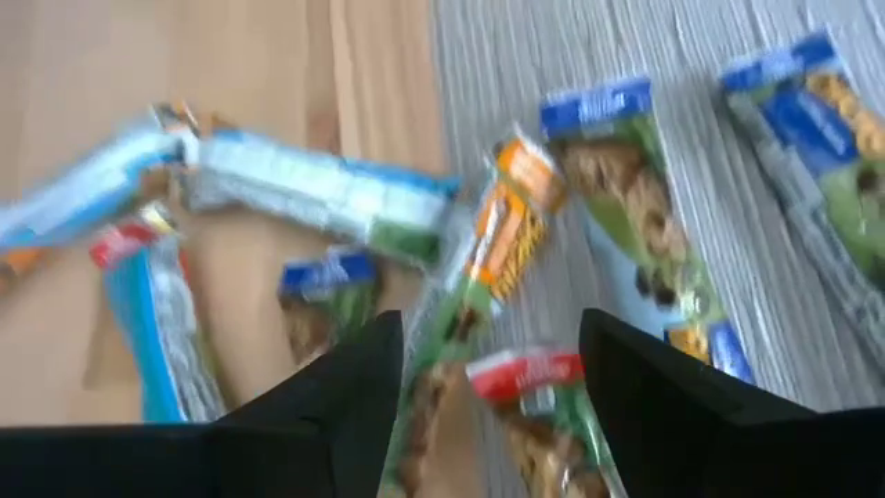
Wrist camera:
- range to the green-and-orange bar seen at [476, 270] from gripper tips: 40 mm.
